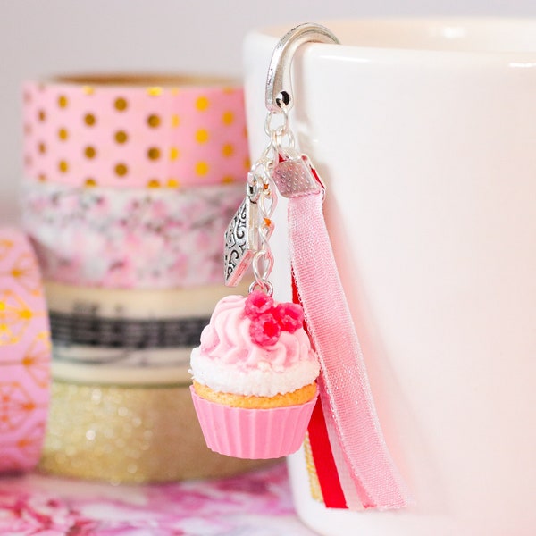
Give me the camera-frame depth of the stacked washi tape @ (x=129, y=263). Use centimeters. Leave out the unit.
26.3

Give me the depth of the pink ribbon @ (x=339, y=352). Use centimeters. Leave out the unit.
22.9

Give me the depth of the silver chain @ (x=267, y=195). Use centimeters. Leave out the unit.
22.7

